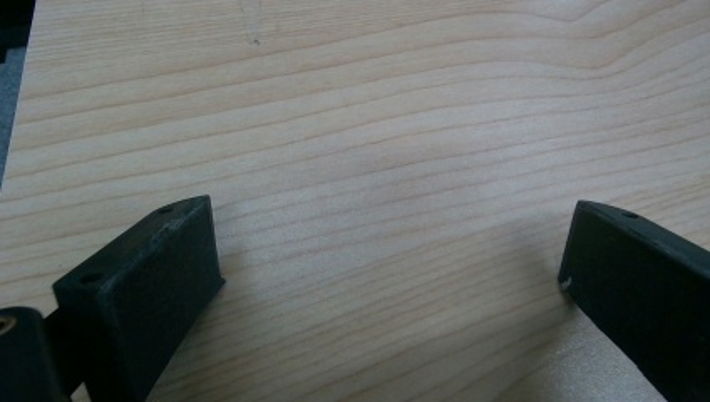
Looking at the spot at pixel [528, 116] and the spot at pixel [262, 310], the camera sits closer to the spot at pixel [262, 310].
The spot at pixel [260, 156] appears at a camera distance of 0.112m.
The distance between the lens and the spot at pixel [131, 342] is 0.058m.
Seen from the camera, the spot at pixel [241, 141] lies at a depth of 0.114m.
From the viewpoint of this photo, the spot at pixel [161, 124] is 0.115m away.
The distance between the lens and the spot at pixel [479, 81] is 0.127m.
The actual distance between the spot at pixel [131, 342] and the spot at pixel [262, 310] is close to 0.037m.
